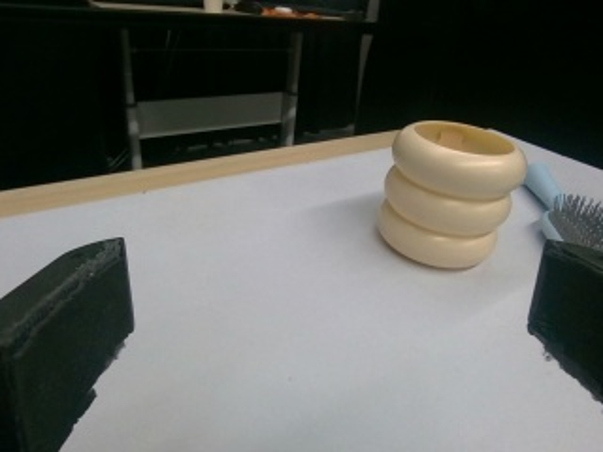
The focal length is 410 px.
The distance from the camera to the brush handle at (x=539, y=181) comes out to 480 mm.
The distance from the camera to the cream holder is 290 mm.
From the image, the width of the cream holder is estimated at 96 mm.
The direct distance between the cream holder at (x=458, y=170) and the brush handle at (x=539, y=181) works out to 258 mm.
